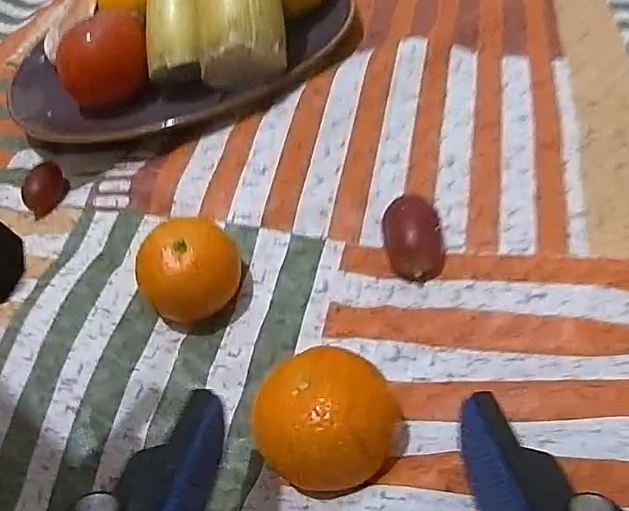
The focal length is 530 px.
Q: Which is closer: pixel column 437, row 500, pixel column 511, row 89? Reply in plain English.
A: From the camera's viewpoint, the closer of pixel column 437, row 500 and pixel column 511, row 89 is pixel column 437, row 500.
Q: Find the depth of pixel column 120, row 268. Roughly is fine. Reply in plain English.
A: Seen from the camera, pixel column 120, row 268 lies at a depth of 19 centimeters.
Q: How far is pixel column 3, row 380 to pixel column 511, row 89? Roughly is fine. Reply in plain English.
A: Straight-line distance, pixel column 3, row 380 to pixel column 511, row 89: 23 centimeters.
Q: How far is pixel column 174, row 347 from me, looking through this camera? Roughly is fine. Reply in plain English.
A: The depth of pixel column 174, row 347 is 16 centimeters.
